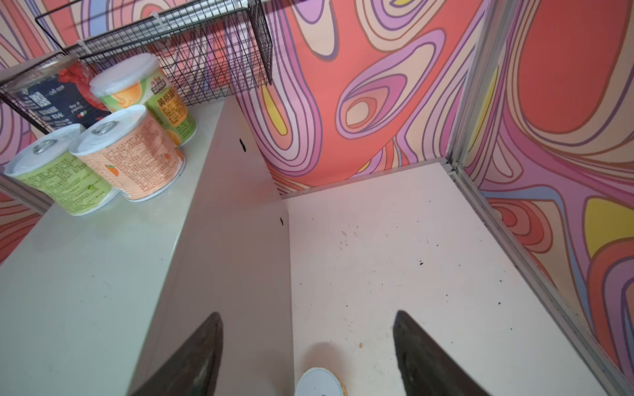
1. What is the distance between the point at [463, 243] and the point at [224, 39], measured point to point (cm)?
approximately 63.1 cm
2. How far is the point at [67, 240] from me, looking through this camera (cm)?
approximately 22.8 cm
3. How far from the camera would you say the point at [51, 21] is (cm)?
approximately 40.5 cm
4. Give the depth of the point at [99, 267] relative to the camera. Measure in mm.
approximately 192 mm
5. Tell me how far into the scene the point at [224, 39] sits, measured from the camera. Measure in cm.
approximately 44.0 cm
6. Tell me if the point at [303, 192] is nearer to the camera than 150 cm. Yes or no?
yes
